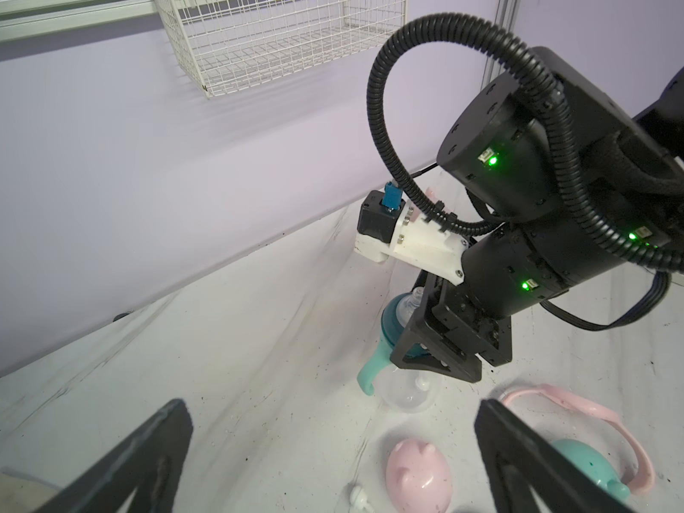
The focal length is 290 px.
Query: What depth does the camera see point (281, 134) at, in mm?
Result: 527 millimetres.
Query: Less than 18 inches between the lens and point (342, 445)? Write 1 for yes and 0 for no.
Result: 1
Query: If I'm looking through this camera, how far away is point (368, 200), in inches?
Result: 9.4 inches.
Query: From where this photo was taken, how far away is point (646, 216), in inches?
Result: 5.8 inches.
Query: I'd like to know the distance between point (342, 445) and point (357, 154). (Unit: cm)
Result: 52.1 centimetres.
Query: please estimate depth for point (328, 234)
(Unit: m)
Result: 0.606 metres.
